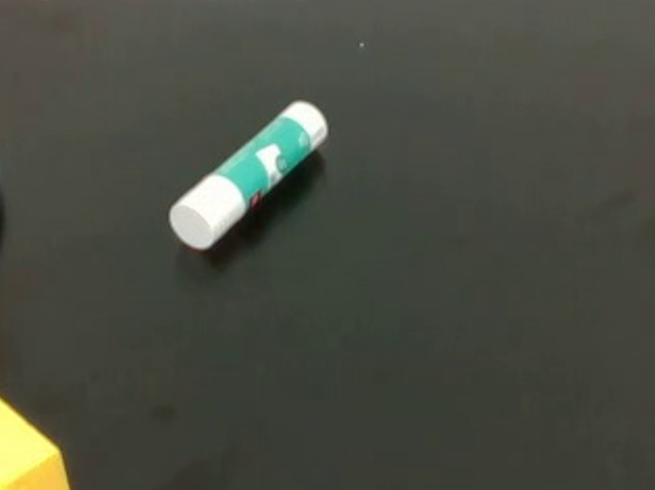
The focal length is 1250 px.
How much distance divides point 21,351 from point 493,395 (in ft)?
0.51

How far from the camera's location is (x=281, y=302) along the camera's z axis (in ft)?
1.42

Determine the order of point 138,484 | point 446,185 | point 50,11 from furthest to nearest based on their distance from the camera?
1. point 50,11
2. point 446,185
3. point 138,484

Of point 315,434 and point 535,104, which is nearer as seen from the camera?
point 315,434

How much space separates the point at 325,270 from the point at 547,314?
80 millimetres

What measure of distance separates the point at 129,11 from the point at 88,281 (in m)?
0.20

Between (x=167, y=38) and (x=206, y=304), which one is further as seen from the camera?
(x=167, y=38)

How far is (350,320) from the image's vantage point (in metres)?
0.43

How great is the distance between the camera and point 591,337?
421mm

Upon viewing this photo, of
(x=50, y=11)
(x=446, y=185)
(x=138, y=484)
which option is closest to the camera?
(x=138, y=484)

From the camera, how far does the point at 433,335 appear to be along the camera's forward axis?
0.42 meters

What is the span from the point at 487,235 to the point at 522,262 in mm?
19

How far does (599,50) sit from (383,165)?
0.441 ft

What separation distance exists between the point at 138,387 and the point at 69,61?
0.21 metres

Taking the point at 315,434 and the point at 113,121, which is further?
the point at 113,121

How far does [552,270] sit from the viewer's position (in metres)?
0.45

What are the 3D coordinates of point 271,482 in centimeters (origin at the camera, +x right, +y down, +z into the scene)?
(-1.7, 7.1, 37.0)

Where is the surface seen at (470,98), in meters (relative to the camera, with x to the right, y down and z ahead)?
(0.061, -0.063, 0.538)

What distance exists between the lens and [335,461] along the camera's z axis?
1.236 feet

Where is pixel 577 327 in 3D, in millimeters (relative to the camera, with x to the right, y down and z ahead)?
(84, 28, 425)

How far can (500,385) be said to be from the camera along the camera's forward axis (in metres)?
0.40

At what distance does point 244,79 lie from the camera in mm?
550

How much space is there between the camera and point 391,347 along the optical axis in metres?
0.42
